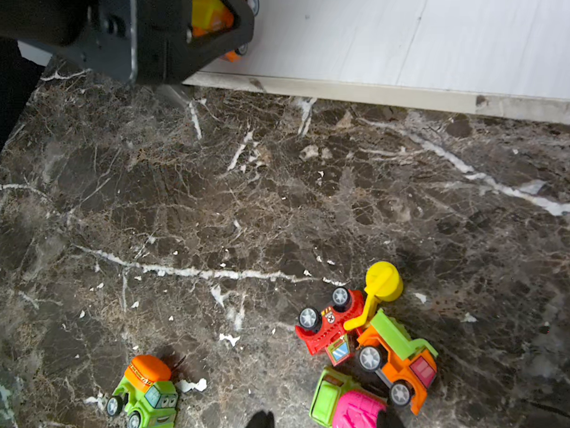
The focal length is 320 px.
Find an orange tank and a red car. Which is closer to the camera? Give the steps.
Orange tank: at (146, 370), depth ≈ 23.5 cm
Red car: at (322, 333), depth ≈ 18.8 cm
Compare the depths: 18.8 < 23.5
Closer to the camera: red car
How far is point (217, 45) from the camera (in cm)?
17.0
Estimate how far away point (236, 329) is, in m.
0.242
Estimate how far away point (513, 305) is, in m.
0.180
